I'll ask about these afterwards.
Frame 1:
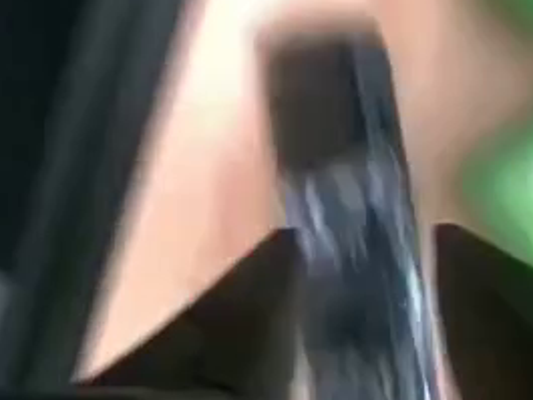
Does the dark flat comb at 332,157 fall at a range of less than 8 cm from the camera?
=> no
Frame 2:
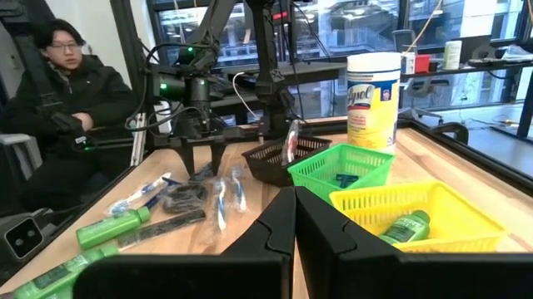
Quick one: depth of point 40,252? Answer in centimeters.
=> 39.5 cm
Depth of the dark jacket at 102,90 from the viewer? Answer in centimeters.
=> 170.2 cm
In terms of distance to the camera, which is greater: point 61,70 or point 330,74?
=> point 61,70
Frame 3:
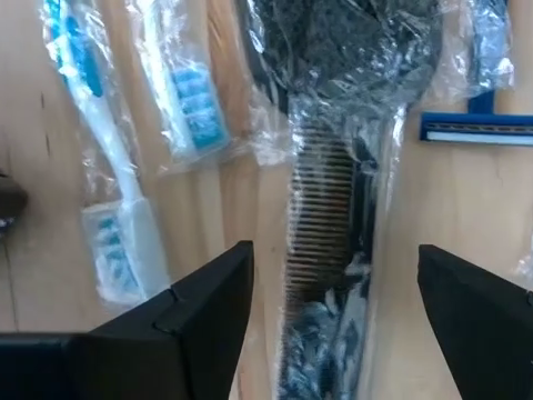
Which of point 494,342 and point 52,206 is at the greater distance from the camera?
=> point 52,206
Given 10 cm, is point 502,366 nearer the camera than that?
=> yes
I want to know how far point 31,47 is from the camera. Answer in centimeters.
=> 15.4 cm
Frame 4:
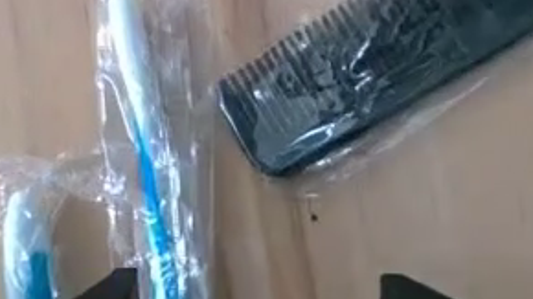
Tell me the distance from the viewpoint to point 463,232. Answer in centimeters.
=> 15.3 cm
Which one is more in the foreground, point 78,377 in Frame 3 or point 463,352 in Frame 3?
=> point 78,377 in Frame 3
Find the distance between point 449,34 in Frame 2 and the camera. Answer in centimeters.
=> 339.1 cm
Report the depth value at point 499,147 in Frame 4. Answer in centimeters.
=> 15.6 cm
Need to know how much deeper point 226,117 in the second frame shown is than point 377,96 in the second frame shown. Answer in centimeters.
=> 60.3 cm
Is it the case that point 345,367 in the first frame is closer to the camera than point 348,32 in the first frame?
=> yes
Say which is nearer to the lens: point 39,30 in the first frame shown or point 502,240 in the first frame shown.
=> point 502,240 in the first frame shown
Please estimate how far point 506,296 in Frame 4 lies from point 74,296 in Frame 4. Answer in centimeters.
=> 11.2 cm
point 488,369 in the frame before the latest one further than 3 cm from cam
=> yes
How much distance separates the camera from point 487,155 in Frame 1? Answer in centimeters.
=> 14.5 cm
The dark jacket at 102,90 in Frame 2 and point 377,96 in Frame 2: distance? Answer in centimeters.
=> 175.1 cm
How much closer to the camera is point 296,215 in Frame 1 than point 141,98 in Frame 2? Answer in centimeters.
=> 61.7 cm
